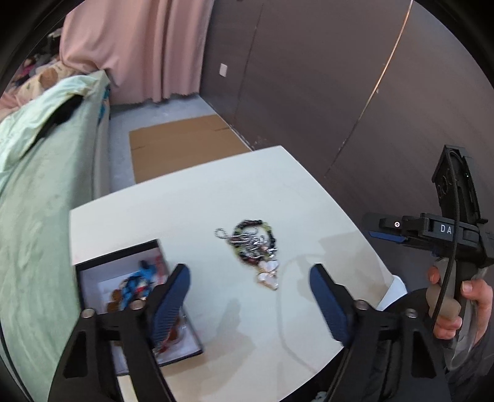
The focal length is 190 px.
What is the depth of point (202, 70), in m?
1.277
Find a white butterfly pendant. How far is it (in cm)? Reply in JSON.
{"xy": [268, 267], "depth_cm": 23.9}
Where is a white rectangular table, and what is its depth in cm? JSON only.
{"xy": [198, 198], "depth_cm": 28.2}
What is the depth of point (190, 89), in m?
1.352
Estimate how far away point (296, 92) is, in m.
0.684
